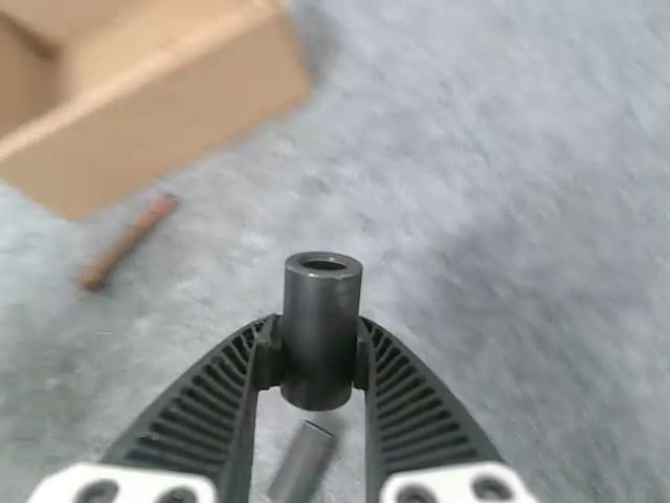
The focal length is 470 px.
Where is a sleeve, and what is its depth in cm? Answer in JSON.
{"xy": [322, 303], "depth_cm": 11.6}
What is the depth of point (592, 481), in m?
0.184
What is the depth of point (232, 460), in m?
0.083
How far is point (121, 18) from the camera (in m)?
0.399
